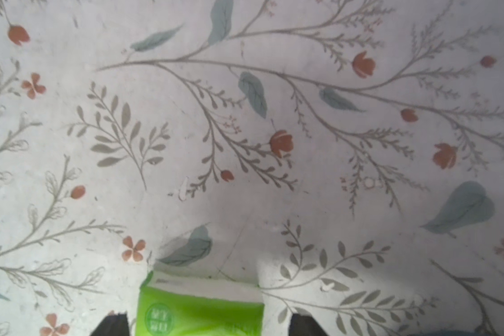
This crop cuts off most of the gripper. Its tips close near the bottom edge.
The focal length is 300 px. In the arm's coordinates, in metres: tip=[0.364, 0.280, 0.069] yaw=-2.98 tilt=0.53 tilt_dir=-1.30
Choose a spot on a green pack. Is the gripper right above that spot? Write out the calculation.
Green pack: at (198, 317)
Going straight down, the gripper lands at: (213, 303)
Offset right in the picture ≈ -0.006 m
Offset up in the picture ≈ -0.005 m
Picture right, in the arm's axes = (cos(yaw), sin(yaw)) = (cos(-2.98), sin(-2.98)) = (-0.987, -0.161)
Picture up, in the arm's axes = (-sin(yaw), cos(yaw)) = (0.161, -0.987)
Move = offset right × picture right + offset up × picture up = -0.006 × (-0.987, -0.161) + (-0.005) × (0.161, -0.987) = (0.005, 0.006) m
Target = tip + move = (0.364, 0.280) + (0.005, 0.006) = (0.369, 0.286) m
Length of the move = √(0.005² + 0.006²) = 0.008 m
Lined up (within 0.02 m)? 0.008 < 0.02, so yes
